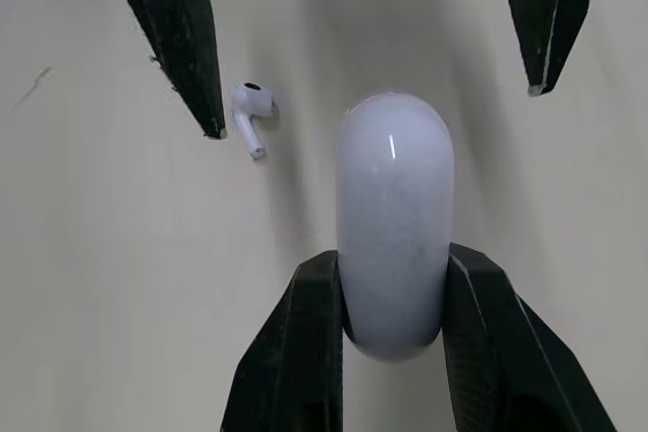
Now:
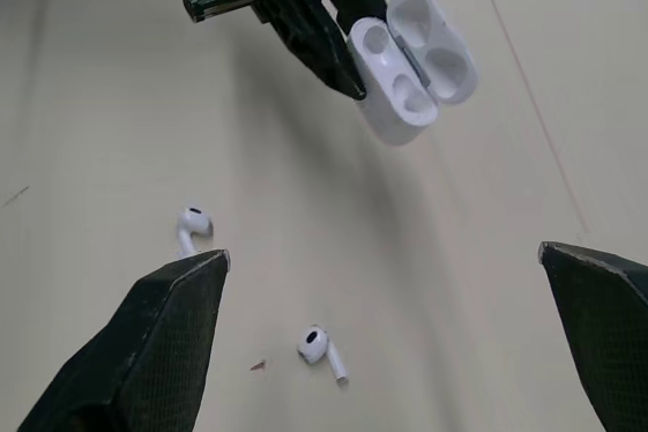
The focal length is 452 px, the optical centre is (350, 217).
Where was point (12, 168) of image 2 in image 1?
[26, 48]
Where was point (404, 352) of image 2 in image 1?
[533, 274]
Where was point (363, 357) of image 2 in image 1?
hidden
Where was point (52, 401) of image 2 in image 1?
on the gripper
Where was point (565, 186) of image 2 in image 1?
out of view
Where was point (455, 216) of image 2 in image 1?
[602, 89]
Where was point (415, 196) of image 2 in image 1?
hidden
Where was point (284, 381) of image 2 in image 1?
hidden
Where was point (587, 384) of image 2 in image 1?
on the gripper
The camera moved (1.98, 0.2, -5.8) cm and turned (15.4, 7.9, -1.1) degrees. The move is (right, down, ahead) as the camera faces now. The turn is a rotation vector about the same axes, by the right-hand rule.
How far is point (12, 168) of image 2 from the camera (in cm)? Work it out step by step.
In image 1: (26, 48)
Lens distortion: small
Corrected for the turn = (26, 48) rotated by (-15.4, -7.9, 1.1) degrees = (-50, 159)
Shift in x = -50 − 12 = -62 px
Pixels from centre = -50 − 350 = -400 px
Depth = (focal length × move right − pixels from centre × move ahead) / shift = (452 × 1.98 − (-400) × (-5.8)) / (-62) = (894.96 − 2320) / (-62) = -1425.04 / (-62) = 23.0 cm
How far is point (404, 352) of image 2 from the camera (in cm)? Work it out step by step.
In image 1: (533, 274)
Lens distortion: small
Corrected for the turn = (533, 274) rotated by (-15.4, -7.9, 1.1) degrees = (472, 402)
Shift in x = 472 − 404 = 68 px
Pixels from centre = 472 − 350 = 122 px
Depth = (focal length × move right − pixels from centre × move ahead) / shift = (452 × 1.98 − 122 × (-5.8)) / 68 = (894.96 − (-707.6)) / 68 = 1602.56 / 68 = 23.6 cm
